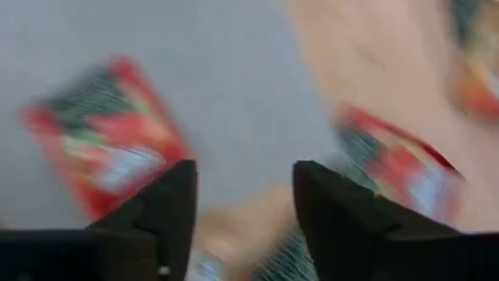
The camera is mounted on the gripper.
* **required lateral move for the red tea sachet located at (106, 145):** left
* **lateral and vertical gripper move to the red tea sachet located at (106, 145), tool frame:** 7 centimeters left / 2 centimeters down
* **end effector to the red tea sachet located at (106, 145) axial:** 6 centimeters
